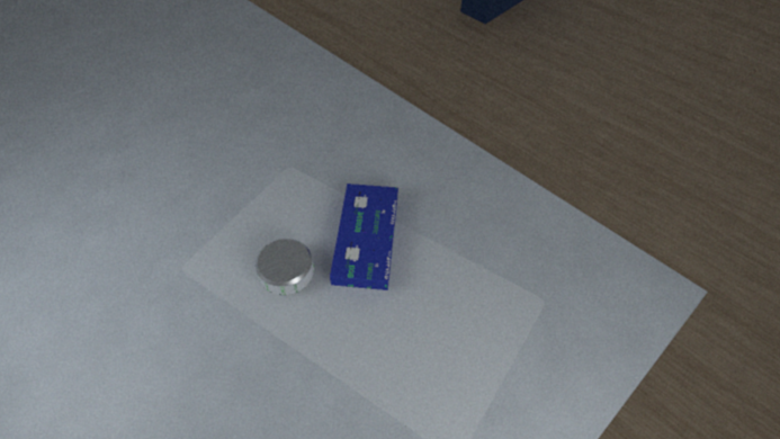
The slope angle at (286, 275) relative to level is 1°.
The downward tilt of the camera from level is 52°.
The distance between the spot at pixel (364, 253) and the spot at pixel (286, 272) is 12.0 centimeters.
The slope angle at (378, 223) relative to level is 0°.
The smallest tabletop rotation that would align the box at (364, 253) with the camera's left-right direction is 85°.
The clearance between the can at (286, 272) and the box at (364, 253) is 2.9 centimeters.
